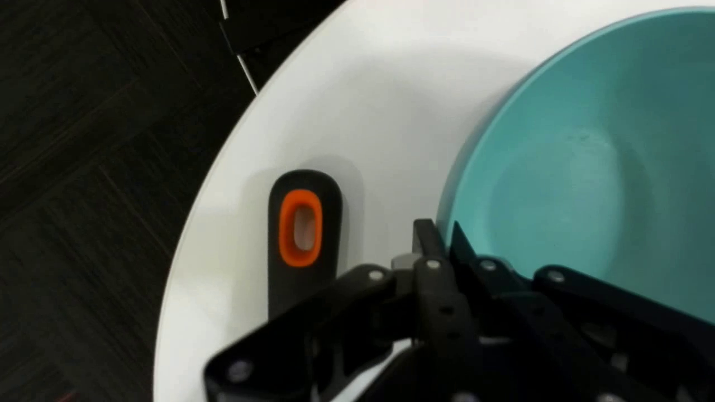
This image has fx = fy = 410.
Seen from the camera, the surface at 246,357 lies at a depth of 8.8 centimeters.
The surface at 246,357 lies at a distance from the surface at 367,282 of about 4.0 centimeters.
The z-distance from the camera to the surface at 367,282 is 11.6 centimeters.
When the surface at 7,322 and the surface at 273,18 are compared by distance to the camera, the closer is the surface at 273,18.
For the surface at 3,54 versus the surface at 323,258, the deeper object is the surface at 3,54.
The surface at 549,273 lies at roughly 12.1 centimeters from the camera.
